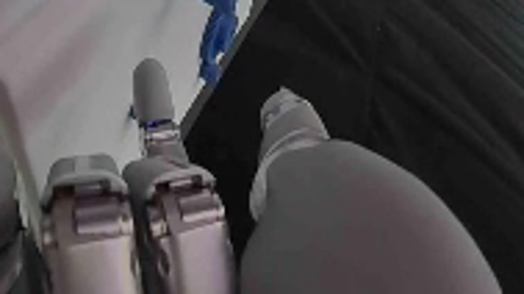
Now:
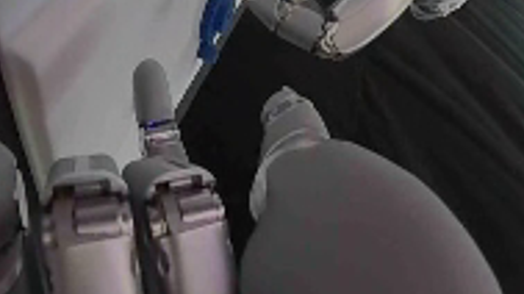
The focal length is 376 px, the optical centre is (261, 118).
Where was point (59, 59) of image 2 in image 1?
[38, 80]
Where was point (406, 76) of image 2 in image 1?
[417, 98]
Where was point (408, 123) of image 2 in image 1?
[418, 145]
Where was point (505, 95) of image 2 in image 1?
[516, 115]
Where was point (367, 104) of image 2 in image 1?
[376, 126]
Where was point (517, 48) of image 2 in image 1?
out of view
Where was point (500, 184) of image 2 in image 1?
[511, 206]
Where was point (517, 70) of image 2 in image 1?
out of view
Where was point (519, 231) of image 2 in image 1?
out of view
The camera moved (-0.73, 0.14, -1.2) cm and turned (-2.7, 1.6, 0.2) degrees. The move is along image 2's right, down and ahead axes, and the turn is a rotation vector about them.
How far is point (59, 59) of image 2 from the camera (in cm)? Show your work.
In image 1: (38, 80)
Lens distortion: too large to triangulate
Depth ≈ 12.9 cm
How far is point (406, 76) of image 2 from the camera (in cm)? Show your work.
In image 1: (417, 98)
Lens distortion: too large to triangulate
Depth ≈ 137.4 cm
